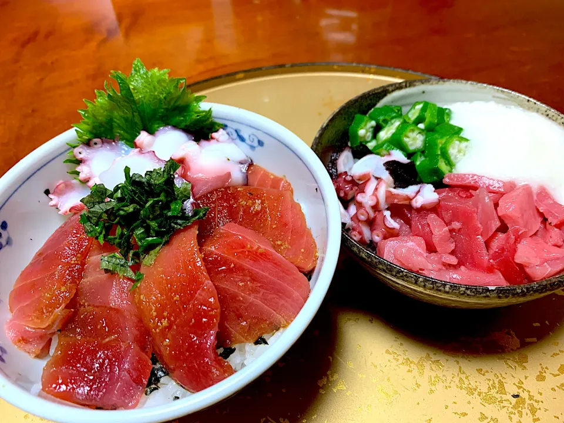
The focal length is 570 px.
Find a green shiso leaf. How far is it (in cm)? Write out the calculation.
Pixel: (143, 107)
Opposite edges: (79, 111), (201, 102)
Size in the image = √((201 − 79)² + (111 − 102)²) = 122 px
Real size ≈ 5.8 cm
Distance = focal length × real size ÷ size in the image = 570 × 5.8 ÷ 122 = 27.1 cm
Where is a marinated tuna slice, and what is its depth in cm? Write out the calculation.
Pixel: (183, 313)
Opposite edges: (170, 238), (197, 390)
Size in the image = √((197 − 170)² + (390 − 238)²) = 154 px
Real size ≈ 5.7 cm
Distance = focal length × real size ÷ size in the image = 570 × 5.7 ÷ 154 = 21.1 cm
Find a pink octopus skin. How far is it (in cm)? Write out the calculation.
Pixel: (212, 164)
Opposite edges: (173, 159), (249, 163)
Size in the image = √((249 − 173)² + (163 − 159)²) = 76 px
Real size ≈ 3.5 cm
Distance = focal length × real size ÷ size in the image = 570 × 3.5 ÷ 76 = 26.2 cm
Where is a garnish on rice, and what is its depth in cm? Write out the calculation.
Pixel: (137, 217)
Opposite edges: (100, 263), (189, 183)
Size in the image = √((189 − 100)² + (263 − 183)²) = 120 px
Real size ≈ 4.8 cm
Distance = focal length × real size ÷ size in the image = 570 × 4.8 ÷ 120 = 22.8 cm
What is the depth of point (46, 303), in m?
0.22
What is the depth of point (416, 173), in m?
0.29
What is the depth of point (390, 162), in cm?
28.9
